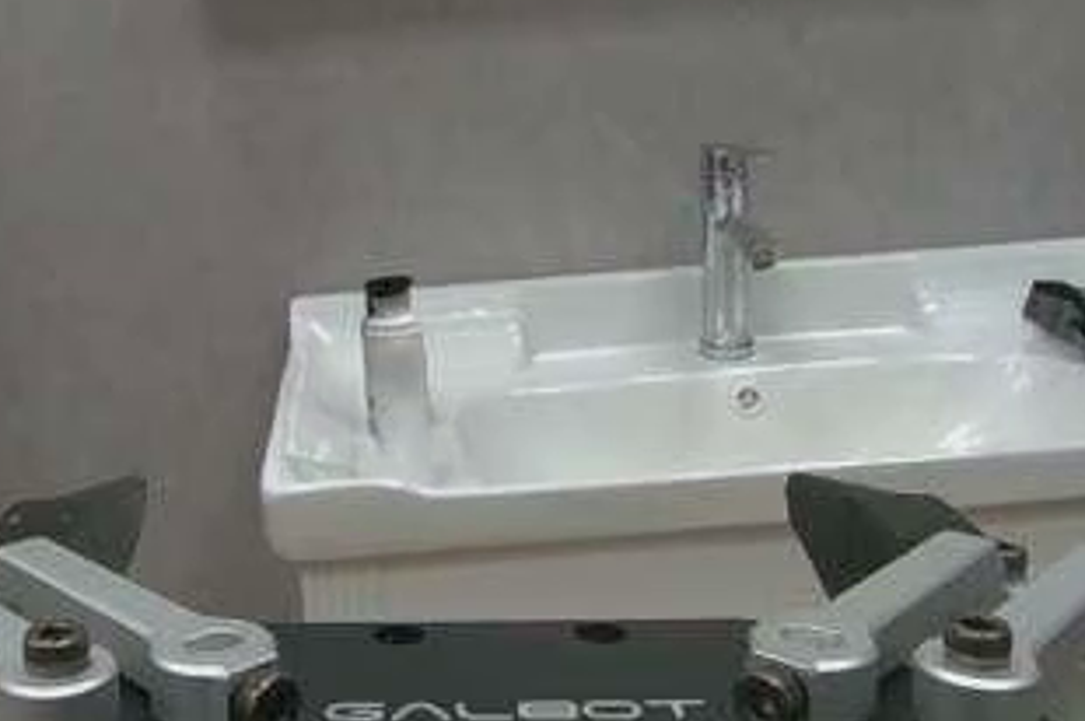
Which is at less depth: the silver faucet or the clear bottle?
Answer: The clear bottle
